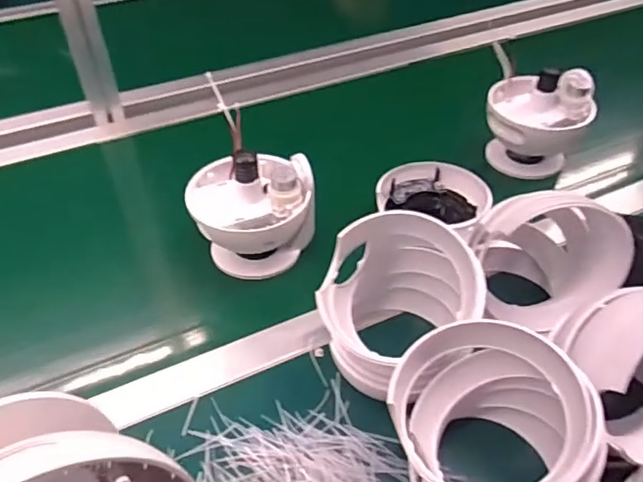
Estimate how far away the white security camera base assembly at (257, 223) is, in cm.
53.3
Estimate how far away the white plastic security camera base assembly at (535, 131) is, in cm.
63.7
